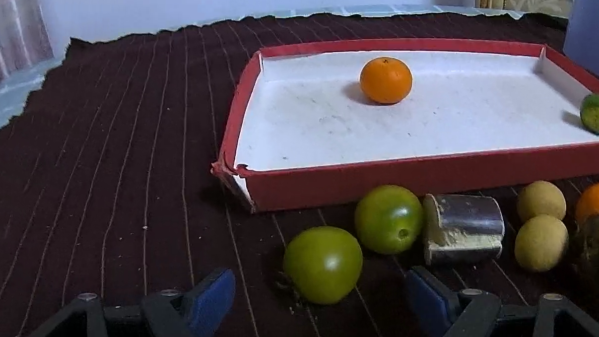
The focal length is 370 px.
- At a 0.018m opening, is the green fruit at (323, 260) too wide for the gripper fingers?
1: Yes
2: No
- 1: Yes
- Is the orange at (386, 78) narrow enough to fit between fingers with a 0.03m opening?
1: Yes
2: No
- 2: No
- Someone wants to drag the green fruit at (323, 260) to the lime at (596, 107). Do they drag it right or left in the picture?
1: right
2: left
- 1: right
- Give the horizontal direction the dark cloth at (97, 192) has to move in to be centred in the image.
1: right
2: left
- 1: right
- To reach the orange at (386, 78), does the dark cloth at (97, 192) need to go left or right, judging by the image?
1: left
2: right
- 2: right
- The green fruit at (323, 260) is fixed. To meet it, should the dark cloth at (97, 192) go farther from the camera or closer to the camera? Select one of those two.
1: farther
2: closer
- 2: closer
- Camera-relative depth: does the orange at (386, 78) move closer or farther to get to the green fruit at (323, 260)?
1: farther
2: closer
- 2: closer
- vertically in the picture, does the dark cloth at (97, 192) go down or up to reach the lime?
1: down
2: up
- 2: up
